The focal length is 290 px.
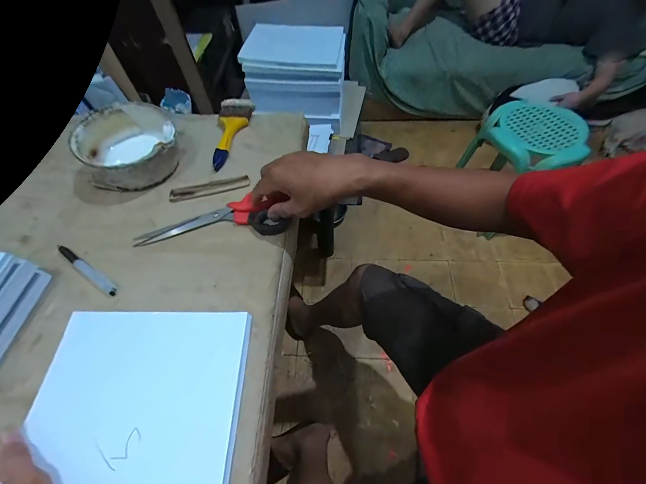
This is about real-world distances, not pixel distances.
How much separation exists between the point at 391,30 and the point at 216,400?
157.9 cm

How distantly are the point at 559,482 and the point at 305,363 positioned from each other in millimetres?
798

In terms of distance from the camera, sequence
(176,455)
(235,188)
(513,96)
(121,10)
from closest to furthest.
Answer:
(176,455), (235,188), (121,10), (513,96)

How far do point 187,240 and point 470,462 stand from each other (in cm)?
45.9

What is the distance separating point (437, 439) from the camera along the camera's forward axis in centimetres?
39.9

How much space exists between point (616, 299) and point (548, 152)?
33.97 inches

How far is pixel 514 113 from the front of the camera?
0.971 m

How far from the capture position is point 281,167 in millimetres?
354

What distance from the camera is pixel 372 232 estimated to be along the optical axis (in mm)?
1151

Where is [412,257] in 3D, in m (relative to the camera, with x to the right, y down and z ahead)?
(0.362, 0.062, 1.188)

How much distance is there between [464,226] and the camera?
0.406 m

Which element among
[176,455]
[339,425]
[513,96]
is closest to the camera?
[176,455]

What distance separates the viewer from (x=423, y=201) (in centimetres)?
37.8

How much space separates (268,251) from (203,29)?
3.163ft

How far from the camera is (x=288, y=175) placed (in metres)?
0.354

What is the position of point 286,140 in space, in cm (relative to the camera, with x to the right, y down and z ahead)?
(-6.3, -17.6, 50.9)

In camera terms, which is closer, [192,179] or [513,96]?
[192,179]

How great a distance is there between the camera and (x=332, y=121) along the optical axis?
885 millimetres

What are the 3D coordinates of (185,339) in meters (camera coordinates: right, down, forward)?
(-0.161, 0.115, 0.343)

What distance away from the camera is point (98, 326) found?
34.6 cm

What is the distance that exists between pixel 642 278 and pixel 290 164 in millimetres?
333

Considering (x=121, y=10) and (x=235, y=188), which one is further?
(x=121, y=10)

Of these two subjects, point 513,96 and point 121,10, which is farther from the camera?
point 513,96
